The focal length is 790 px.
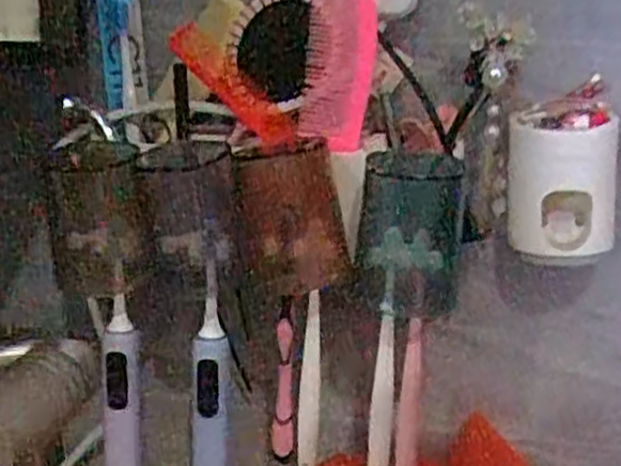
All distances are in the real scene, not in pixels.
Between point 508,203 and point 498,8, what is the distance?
0.136m

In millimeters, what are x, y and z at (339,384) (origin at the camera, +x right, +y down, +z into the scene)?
(23, 120, 632)

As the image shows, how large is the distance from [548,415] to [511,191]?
0.601ft

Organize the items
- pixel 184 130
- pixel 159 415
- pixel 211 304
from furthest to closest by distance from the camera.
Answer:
pixel 159 415
pixel 184 130
pixel 211 304

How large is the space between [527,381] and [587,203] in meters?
0.157

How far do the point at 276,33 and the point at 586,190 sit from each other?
23.7cm

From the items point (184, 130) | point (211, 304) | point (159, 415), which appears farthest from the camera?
point (159, 415)

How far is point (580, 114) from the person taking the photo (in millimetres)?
547

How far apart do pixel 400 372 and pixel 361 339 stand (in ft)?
0.279

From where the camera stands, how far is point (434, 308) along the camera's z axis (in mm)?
519

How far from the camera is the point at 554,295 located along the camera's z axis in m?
0.604

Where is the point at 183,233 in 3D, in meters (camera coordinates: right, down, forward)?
(-0.089, 0.000, 0.551)

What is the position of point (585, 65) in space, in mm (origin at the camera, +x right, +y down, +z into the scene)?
(192, -117, 564)

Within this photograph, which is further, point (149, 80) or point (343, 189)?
point (149, 80)

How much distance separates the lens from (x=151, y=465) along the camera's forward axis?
0.683 metres

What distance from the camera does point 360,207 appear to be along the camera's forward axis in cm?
54.8

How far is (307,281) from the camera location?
0.555 m

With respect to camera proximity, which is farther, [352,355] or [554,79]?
[352,355]

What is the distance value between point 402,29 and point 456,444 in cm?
32.2

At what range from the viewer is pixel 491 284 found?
23.48 inches

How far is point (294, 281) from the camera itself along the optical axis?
550mm

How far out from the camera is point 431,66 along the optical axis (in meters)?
0.567
